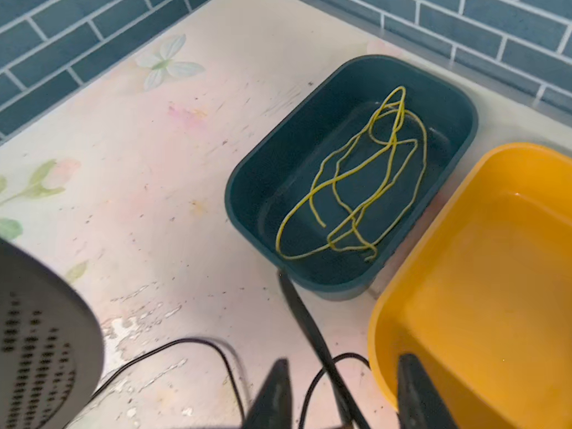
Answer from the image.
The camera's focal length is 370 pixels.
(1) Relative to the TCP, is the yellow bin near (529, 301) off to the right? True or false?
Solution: true
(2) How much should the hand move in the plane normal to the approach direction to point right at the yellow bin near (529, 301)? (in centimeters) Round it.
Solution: 17 cm right, then 16 cm down
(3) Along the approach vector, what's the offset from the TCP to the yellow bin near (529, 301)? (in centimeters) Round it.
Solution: 18 cm
